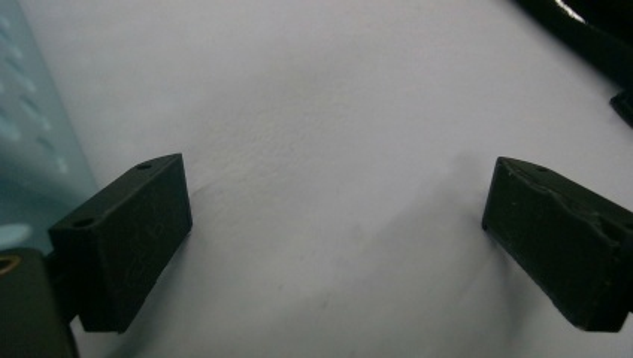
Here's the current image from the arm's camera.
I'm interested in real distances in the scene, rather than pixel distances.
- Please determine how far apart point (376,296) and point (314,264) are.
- 2.0 centimeters
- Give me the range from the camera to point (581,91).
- 12.4 centimeters
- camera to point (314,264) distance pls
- 9.5 centimeters
